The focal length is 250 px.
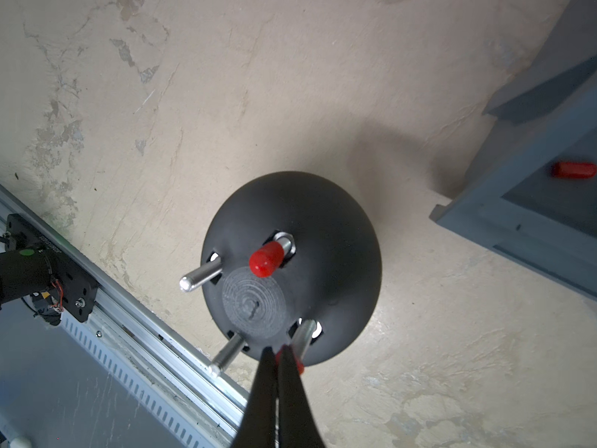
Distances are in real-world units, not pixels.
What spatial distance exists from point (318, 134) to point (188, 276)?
6.18 inches

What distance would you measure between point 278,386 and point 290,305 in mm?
44

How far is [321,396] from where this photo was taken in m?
0.258

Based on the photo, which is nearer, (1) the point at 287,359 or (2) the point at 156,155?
(1) the point at 287,359

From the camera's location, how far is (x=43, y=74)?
302 mm

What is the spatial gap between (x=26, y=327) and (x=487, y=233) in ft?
2.161

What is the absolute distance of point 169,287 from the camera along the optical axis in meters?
0.296

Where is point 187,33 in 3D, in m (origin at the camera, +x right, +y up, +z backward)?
(-0.109, 0.173, -0.236)

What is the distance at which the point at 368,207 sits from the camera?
0.708ft

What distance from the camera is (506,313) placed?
20.0cm

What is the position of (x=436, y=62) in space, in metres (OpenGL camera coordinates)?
(0.098, 0.107, -0.187)

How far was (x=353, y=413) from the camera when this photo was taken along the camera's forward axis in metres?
0.250

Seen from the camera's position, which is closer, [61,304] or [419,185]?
[419,185]

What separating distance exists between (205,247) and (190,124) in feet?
0.540

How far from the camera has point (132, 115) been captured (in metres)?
0.270

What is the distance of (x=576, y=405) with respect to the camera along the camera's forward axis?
0.197m

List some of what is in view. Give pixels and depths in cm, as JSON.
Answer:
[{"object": "black dome", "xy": [333, 232], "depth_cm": 12.8}, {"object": "red sleeve", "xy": [265, 258], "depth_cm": 9.8}]

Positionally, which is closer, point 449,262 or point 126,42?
point 449,262
